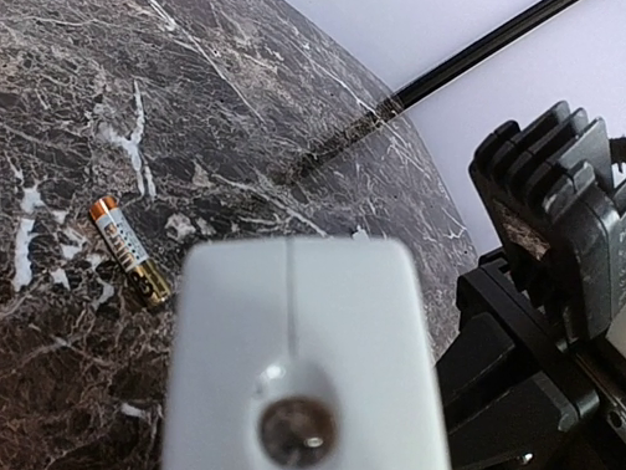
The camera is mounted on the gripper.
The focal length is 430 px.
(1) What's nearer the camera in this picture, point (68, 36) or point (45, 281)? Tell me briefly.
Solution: Point (45, 281), it seems.
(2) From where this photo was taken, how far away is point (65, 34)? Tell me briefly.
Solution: Close to 6.5 inches.
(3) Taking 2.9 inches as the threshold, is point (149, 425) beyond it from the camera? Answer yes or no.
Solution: Yes
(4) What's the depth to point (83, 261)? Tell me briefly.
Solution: About 5.1 inches from the camera.
